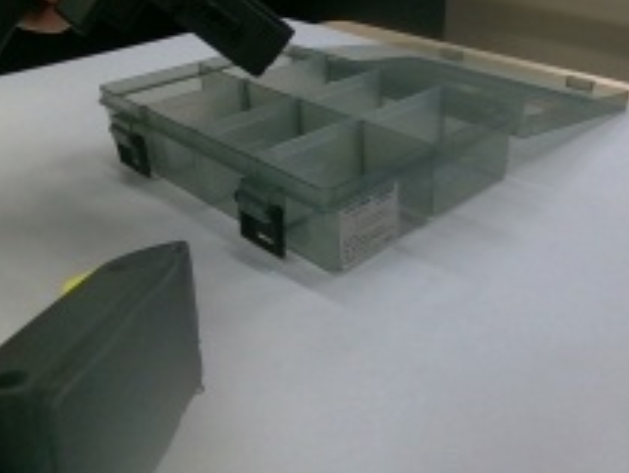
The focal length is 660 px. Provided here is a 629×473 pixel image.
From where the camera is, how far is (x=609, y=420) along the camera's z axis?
7.66 inches

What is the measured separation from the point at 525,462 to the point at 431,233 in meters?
0.134

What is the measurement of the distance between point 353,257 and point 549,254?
86mm

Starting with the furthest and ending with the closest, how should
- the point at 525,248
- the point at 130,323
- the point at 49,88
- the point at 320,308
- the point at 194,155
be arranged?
the point at 49,88 > the point at 194,155 > the point at 525,248 > the point at 320,308 > the point at 130,323

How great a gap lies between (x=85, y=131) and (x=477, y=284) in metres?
0.294

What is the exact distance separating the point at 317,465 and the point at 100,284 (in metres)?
0.130

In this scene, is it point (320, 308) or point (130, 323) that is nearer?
point (130, 323)

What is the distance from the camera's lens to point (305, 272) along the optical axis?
28.3cm

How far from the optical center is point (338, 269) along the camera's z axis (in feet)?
0.914

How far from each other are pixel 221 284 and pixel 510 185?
0.157m

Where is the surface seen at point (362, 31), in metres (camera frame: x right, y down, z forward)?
(0.054, -0.224, 0.715)

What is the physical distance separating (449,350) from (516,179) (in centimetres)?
14.4

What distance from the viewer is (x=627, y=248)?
0.275 m

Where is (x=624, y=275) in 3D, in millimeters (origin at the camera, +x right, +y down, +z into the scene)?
(130, 17, 258)

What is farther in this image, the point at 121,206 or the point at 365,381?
the point at 121,206

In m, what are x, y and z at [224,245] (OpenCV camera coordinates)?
(-0.040, 0.004, 0.309)

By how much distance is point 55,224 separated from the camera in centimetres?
34.1

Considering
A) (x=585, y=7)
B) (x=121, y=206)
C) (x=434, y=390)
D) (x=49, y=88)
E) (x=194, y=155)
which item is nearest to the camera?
(x=434, y=390)

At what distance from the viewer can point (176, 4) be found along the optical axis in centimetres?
27.7

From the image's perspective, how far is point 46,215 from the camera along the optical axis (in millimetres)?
350

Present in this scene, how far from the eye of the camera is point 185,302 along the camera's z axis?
96mm

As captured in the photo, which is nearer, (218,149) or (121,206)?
(218,149)

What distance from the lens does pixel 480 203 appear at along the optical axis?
321 mm
